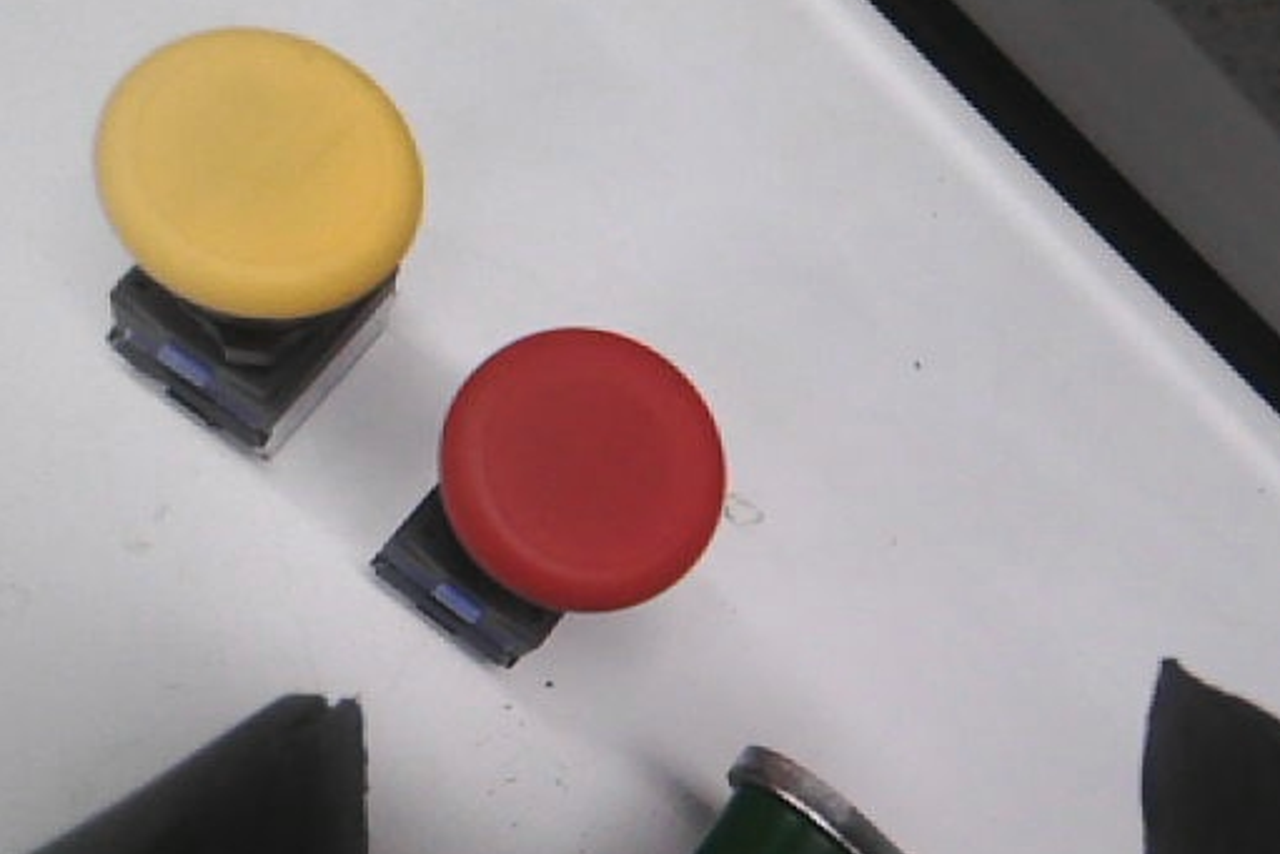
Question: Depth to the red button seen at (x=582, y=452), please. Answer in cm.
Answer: 16.1 cm

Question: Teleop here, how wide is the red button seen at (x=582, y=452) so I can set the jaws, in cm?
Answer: 3.7 cm

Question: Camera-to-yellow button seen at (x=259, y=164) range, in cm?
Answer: 15.3 cm

